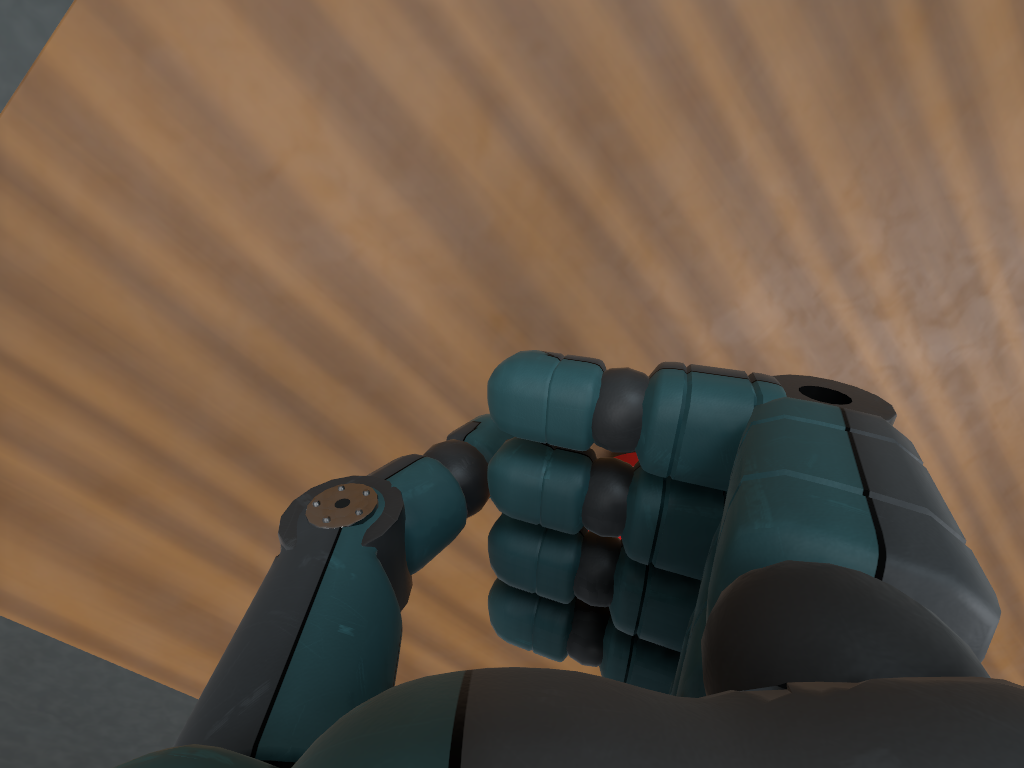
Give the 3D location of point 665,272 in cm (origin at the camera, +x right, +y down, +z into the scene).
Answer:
(10.2, -7.4, 27.4)

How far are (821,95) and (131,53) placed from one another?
0.38 metres

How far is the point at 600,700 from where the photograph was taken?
0.03m

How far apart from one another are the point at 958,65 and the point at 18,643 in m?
2.29

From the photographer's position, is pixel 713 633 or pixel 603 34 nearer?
pixel 713 633

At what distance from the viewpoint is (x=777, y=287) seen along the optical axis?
28.7cm

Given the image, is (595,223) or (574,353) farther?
(574,353)

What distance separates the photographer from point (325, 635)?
0.08 m

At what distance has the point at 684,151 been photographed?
0.25 metres

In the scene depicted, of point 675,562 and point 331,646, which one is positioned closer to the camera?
point 331,646

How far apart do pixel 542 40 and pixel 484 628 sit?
0.43 metres

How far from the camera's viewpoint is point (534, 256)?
26.1 cm

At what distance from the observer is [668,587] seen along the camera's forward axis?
0.11 metres

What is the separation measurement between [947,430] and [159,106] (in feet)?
1.95

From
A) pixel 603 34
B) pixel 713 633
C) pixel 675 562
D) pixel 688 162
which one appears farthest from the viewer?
pixel 688 162

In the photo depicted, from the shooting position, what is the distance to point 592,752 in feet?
0.08

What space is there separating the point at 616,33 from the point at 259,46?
187 millimetres

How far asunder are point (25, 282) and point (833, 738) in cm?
36.9

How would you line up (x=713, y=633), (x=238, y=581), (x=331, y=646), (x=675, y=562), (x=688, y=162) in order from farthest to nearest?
(x=238, y=581) > (x=688, y=162) > (x=675, y=562) > (x=331, y=646) > (x=713, y=633)

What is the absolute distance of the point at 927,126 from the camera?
26.2cm

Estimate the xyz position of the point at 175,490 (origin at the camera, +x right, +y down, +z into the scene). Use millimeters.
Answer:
(-232, 74, 285)

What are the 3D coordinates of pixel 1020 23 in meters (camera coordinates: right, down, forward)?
(0.305, -0.217, 0.248)

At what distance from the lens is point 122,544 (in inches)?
11.59
